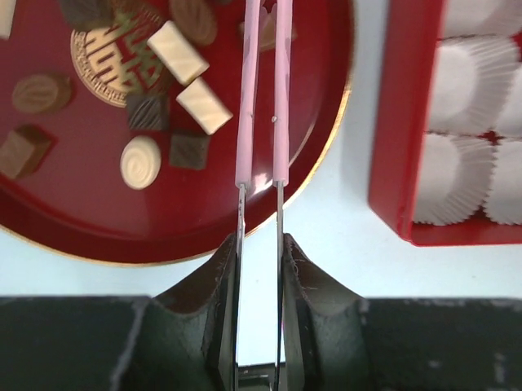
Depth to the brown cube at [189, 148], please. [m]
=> 0.22 m
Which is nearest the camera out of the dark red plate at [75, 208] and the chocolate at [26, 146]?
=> the chocolate
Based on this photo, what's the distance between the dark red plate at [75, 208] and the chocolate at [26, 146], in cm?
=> 6 cm
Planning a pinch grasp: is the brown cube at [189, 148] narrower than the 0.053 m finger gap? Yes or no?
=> yes
